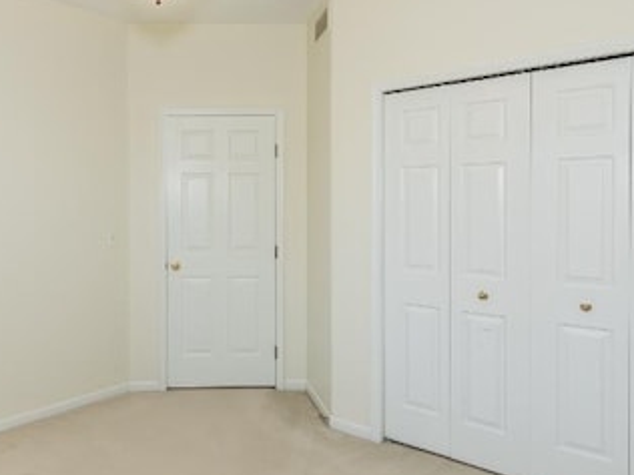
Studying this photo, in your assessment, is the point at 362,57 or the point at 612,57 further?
the point at 362,57

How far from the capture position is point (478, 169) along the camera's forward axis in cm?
316

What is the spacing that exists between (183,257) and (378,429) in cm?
181

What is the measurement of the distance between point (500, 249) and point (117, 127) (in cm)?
266

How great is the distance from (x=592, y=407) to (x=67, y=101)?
3444 millimetres

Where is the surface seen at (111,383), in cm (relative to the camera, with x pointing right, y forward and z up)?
(-153, 393, -108)

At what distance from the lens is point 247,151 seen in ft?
13.8

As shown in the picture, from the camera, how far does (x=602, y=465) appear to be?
2910mm

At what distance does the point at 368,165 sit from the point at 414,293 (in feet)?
2.56

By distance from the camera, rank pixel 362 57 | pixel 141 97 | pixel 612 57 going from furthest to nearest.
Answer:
pixel 141 97
pixel 362 57
pixel 612 57

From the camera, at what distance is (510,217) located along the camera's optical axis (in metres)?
3.09

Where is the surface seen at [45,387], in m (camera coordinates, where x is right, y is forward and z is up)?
(-1.81, 3.45, -1.01)

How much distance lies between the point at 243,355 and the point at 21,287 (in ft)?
5.71

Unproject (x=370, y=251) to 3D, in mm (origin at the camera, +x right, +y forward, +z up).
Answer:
(271, 3421, -78)

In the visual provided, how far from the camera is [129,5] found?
141 inches

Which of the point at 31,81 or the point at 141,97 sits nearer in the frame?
the point at 31,81

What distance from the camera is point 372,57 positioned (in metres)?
3.37

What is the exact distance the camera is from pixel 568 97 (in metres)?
2.93

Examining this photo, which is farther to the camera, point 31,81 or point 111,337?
point 111,337

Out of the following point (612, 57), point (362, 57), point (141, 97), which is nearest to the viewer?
point (612, 57)

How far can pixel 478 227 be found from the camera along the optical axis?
3.18 metres

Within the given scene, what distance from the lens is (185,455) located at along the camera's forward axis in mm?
3037

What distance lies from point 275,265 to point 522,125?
1.97 m
